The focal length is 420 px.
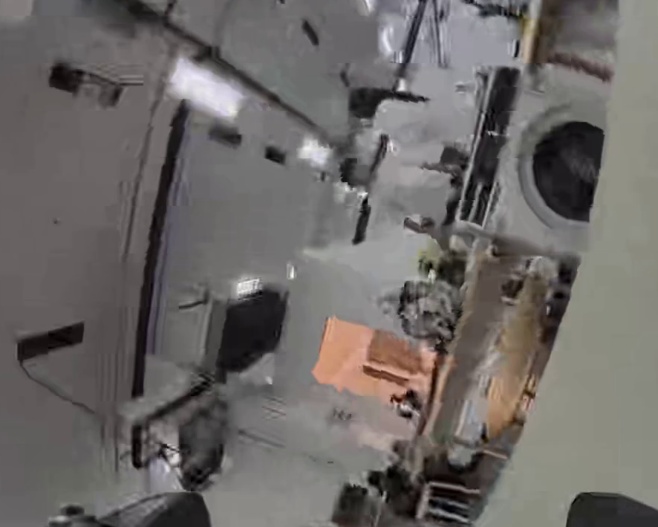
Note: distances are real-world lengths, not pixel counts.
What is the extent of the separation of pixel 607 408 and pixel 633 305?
15.1 centimetres

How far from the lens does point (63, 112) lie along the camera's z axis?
418.0 centimetres

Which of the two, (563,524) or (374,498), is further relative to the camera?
(374,498)

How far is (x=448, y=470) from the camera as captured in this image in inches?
131.85

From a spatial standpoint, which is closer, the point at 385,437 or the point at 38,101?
the point at 38,101

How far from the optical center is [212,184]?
7.609 meters

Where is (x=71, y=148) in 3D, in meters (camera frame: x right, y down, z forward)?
(-3.106, -1.419, 4.440)

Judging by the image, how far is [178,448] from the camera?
5.255 m

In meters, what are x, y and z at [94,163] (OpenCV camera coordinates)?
(-2.991, -1.308, 4.837)

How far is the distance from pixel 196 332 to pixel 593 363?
8166mm

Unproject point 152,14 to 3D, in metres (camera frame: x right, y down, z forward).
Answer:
(-1.563, -2.150, 3.100)

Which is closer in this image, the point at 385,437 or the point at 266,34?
the point at 385,437

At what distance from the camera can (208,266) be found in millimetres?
8079

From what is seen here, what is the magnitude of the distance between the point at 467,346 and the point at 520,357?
0.980ft

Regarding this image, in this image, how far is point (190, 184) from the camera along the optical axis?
22.945ft

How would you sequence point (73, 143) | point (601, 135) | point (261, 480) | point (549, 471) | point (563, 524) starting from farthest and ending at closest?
point (261, 480) → point (73, 143) → point (601, 135) → point (549, 471) → point (563, 524)

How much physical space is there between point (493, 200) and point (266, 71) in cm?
795.0

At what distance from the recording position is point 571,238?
1234 mm

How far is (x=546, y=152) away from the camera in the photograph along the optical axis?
49.44 inches

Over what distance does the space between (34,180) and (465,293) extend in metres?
4.744

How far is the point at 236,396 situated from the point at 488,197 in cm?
590.5

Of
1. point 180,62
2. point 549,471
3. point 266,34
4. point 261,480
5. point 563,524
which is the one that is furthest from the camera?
point 266,34

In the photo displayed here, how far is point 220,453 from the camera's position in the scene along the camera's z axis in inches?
241.95
